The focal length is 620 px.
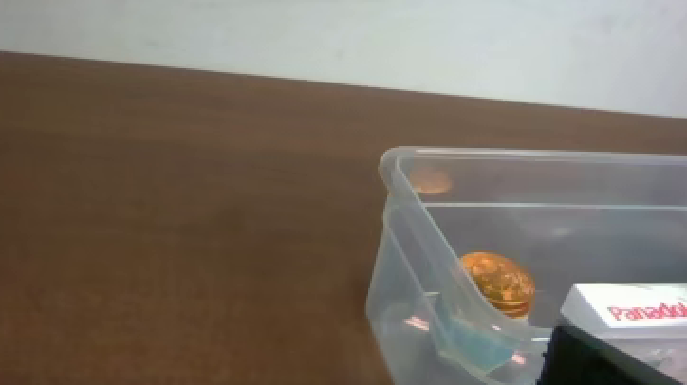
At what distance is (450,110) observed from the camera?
2.123 feet

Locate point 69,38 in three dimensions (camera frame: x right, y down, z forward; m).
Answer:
(-0.271, -0.151, 0.568)

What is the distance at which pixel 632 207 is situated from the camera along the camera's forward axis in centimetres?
40.1

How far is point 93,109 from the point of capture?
0.498 meters

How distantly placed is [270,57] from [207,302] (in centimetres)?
33.9

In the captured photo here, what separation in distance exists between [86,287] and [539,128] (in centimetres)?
48.1

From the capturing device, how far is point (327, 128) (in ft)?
1.832

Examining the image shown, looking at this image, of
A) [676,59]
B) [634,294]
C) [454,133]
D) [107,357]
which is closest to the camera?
[107,357]

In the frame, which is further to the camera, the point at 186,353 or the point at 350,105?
the point at 350,105

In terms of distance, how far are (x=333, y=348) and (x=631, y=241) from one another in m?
0.205

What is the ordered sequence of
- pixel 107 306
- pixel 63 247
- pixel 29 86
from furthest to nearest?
1. pixel 29 86
2. pixel 63 247
3. pixel 107 306

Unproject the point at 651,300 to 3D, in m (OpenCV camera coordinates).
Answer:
(0.173, 0.060, 0.385)

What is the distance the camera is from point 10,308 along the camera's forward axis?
30.9 cm

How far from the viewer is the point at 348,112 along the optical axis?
0.594 meters

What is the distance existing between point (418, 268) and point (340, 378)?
8.0 cm

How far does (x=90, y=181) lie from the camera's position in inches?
16.38

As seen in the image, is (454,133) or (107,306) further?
(454,133)

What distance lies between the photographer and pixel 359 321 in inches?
14.37

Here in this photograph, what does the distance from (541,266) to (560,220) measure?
35mm

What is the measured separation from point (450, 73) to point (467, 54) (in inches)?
1.02

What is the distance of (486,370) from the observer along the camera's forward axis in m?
0.264

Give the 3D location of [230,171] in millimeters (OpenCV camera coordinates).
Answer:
(-87, -16, 464)

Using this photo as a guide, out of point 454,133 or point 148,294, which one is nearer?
point 148,294
